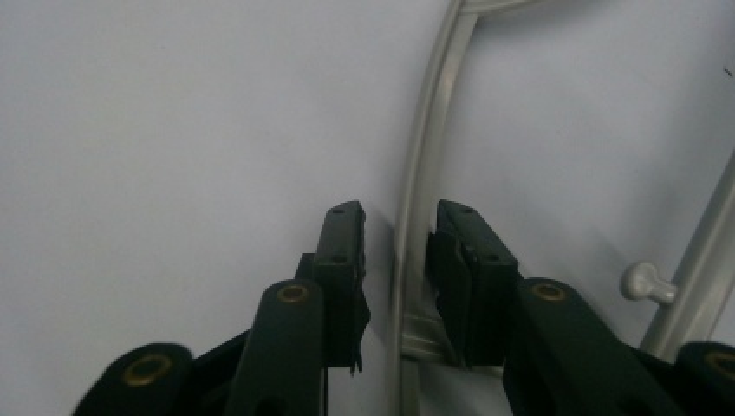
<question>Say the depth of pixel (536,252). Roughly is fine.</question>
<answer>11 centimetres</answer>
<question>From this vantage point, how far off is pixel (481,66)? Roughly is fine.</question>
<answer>13 centimetres</answer>
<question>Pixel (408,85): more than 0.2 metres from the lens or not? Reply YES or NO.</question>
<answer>NO</answer>
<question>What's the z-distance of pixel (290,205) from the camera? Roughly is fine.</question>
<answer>12 centimetres</answer>
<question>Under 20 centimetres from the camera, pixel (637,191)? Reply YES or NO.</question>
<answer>YES</answer>
